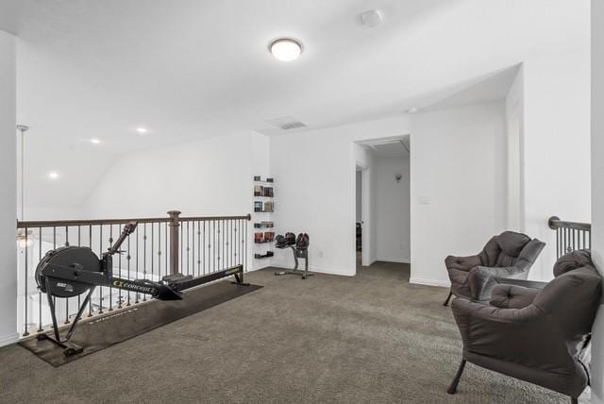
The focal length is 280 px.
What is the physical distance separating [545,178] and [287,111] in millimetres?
3391

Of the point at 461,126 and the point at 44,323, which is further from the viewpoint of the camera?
the point at 44,323

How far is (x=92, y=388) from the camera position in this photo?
6.00ft

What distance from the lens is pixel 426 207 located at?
450cm

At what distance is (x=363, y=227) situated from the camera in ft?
20.1

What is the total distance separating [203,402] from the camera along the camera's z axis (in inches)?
66.9

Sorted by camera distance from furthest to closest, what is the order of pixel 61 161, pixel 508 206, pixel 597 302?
pixel 61 161, pixel 508 206, pixel 597 302

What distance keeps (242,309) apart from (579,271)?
298 cm

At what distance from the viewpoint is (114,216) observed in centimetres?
781

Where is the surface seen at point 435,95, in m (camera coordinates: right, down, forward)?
(1.82, -1.45, 3.83)

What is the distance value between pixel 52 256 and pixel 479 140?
5181mm

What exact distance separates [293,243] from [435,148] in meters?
2.87

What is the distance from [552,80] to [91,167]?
9496 mm

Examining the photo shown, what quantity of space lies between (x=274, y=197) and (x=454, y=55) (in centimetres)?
400

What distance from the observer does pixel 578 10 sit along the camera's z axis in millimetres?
2205

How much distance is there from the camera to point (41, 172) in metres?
6.75

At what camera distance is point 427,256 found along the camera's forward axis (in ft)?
14.6

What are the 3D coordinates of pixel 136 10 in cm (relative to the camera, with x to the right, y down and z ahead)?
(-127, -147, 216)

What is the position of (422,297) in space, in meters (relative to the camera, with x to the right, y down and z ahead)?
(1.60, 1.27, 3.73)

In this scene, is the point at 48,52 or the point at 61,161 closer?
the point at 48,52

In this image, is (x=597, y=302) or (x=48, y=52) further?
(x=48, y=52)

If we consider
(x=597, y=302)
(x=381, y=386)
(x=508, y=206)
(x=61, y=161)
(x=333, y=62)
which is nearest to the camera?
(x=597, y=302)

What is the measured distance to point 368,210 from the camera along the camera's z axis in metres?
6.04
